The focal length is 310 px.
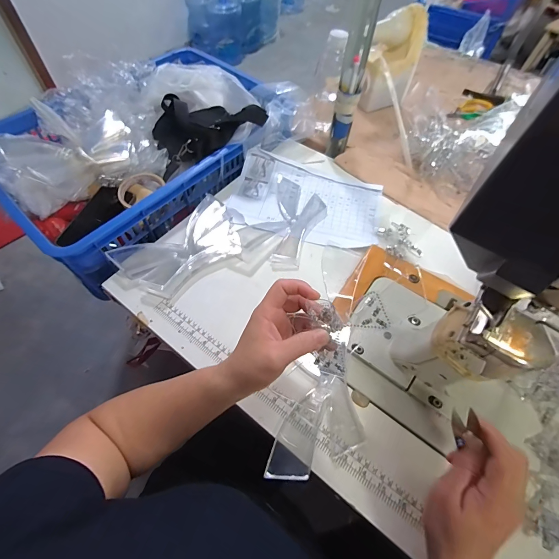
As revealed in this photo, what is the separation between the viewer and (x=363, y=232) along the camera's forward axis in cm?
58.0

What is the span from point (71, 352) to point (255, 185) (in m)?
0.979

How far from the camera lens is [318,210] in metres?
0.599

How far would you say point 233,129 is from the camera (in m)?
0.592

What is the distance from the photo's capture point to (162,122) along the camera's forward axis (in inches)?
24.31

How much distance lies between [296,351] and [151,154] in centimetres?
51.1

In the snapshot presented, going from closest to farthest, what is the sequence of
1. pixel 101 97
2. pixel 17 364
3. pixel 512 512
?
1. pixel 512 512
2. pixel 101 97
3. pixel 17 364

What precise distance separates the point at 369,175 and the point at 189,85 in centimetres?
43.7

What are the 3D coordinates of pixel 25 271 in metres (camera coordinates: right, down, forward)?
(-1.105, -0.038, 1.270)

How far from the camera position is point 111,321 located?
1.150 metres

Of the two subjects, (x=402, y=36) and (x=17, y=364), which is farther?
(x=17, y=364)

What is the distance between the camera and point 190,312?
474 millimetres

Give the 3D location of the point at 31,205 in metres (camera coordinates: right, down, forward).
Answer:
(-0.437, -0.131, 0.510)

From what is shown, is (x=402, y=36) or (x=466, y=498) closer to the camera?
(x=466, y=498)

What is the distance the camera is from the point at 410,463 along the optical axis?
401 millimetres

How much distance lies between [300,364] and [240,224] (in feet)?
0.908

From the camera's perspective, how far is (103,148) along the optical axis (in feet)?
1.855

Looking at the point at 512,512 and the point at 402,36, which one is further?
the point at 402,36

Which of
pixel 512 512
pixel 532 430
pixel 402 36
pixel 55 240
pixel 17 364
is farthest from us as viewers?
pixel 17 364

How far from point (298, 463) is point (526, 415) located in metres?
0.298

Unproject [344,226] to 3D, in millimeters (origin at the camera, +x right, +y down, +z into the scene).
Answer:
(121, -103, 585)

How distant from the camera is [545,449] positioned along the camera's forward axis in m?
0.395

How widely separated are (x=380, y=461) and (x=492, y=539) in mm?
140
